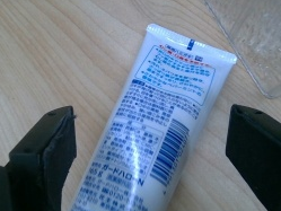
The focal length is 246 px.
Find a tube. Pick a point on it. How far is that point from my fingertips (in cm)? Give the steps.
Where the fingertips would meet: pixel (150, 117), depth: about 11.2 cm
Tube: pixel (157, 132), depth: about 11.9 cm
Ahead = object depth - fingertip depth = 11.9 - 11.2 = 0.7 cm
Right of the fingertips: about 0.4 cm
Down from the fingertips: about 0.7 cm
Total distance = sqrt(ahead^2 + right^2 + down^2) = sqrt(0.7^2 + 0.4^2 + 0.7^2) = 1.1 cm
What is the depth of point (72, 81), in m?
0.16
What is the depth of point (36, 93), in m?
0.16
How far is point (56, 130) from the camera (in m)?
0.08
